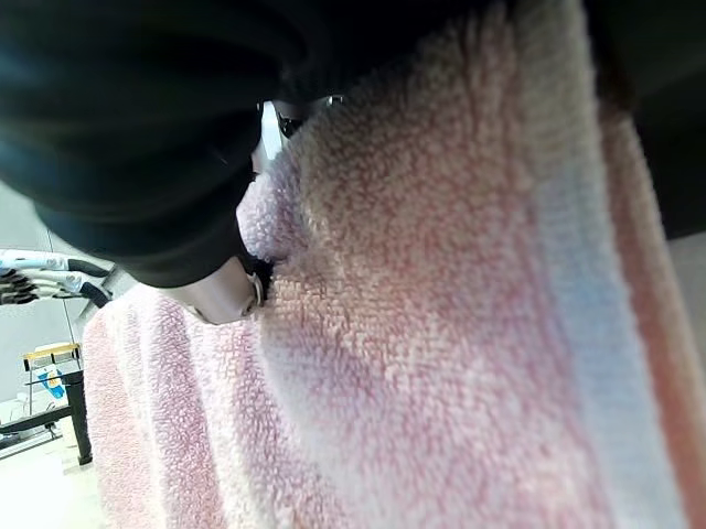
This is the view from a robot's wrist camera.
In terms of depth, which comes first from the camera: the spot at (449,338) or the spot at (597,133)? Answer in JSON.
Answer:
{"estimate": "spot at (597,133)"}
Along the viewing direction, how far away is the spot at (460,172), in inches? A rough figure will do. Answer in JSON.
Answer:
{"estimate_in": 3}
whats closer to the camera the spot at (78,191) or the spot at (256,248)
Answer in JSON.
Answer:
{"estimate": "spot at (78,191)"}
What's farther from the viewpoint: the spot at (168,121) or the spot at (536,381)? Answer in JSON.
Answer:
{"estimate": "spot at (536,381)"}
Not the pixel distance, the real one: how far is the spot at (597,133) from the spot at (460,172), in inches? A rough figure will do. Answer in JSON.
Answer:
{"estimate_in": 1}
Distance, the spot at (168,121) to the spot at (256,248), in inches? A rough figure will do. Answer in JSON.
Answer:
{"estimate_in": 2}
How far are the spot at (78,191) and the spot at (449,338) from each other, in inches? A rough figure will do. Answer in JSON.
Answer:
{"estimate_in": 3}
